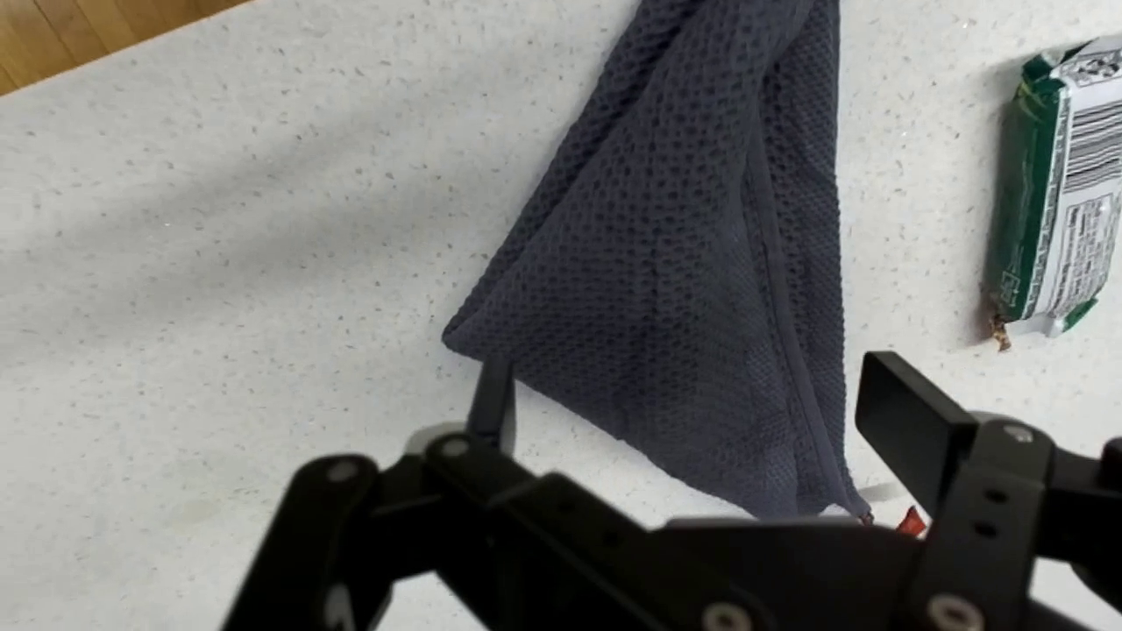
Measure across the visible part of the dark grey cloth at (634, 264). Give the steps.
True size ≈ 15.4 cm
Edges: (484, 273), (839, 252)
Size in the image = √((839 - 484)² + (273 - 252)²) = 356 px
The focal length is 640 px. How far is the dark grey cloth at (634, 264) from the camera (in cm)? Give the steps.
Depth = focal length × true size / size in the image = 640 × 15.4 / 356 = 27.7 cm
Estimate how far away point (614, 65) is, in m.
0.232
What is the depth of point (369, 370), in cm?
31.0
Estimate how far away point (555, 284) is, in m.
0.256
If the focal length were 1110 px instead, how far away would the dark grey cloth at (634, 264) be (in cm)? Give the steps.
Depth = focal length × true size / size in the image = 1110 × 15.4 / 356 = 48.0 cm
